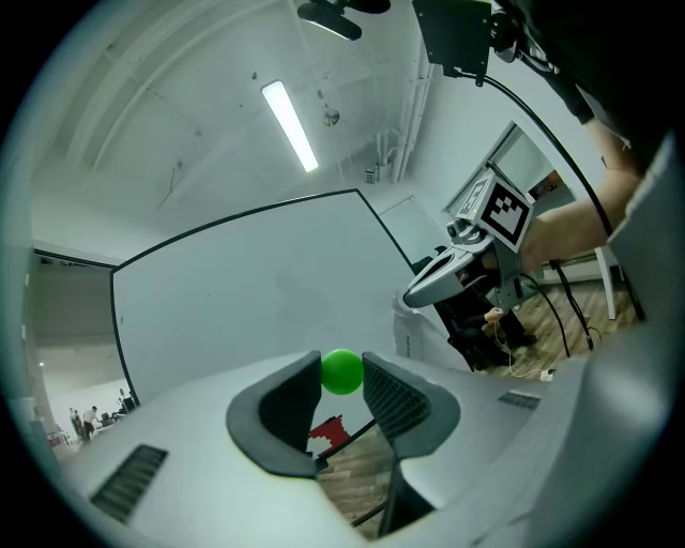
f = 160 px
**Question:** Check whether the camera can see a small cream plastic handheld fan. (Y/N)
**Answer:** N

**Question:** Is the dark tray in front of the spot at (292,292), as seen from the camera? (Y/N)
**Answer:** can't see any dark tray

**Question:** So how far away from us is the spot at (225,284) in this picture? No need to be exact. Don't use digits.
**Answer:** four hundred thirty-four millimetres

